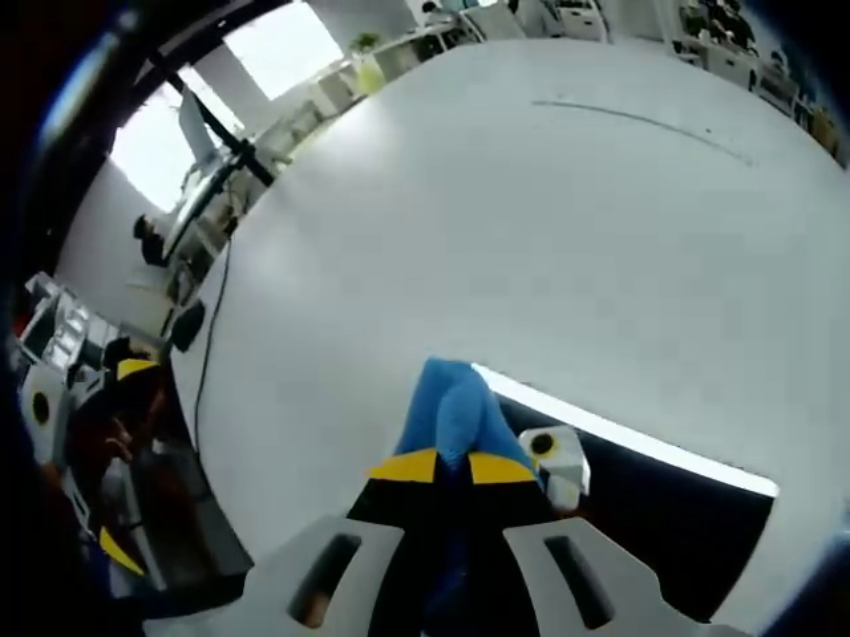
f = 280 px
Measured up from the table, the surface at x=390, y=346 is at 0.0 centimeters.
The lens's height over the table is 14.5 centimeters.
